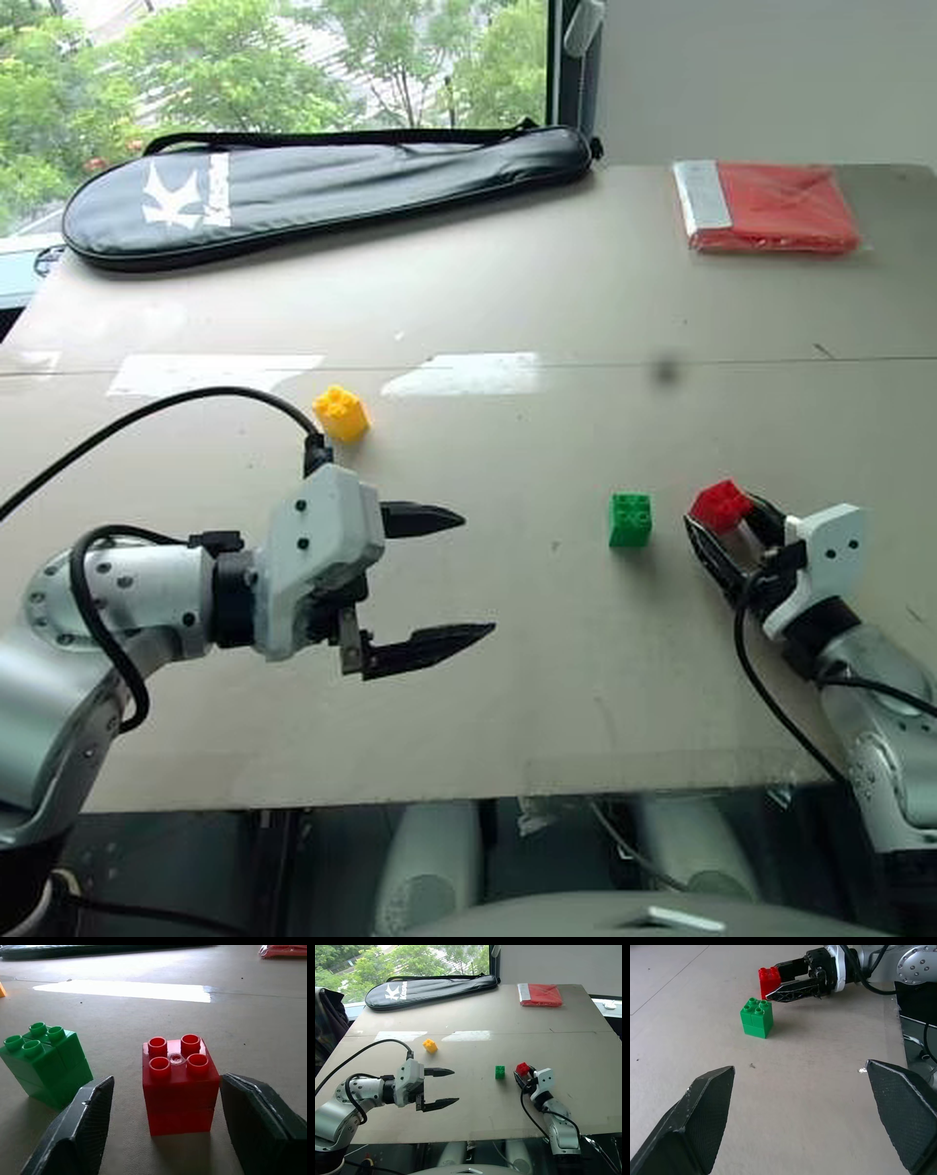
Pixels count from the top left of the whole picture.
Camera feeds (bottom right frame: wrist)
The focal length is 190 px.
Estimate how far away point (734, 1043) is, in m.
0.26
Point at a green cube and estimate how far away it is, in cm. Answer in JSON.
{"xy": [757, 1016], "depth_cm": 23.1}
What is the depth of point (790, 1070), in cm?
22.6
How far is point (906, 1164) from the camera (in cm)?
7.0
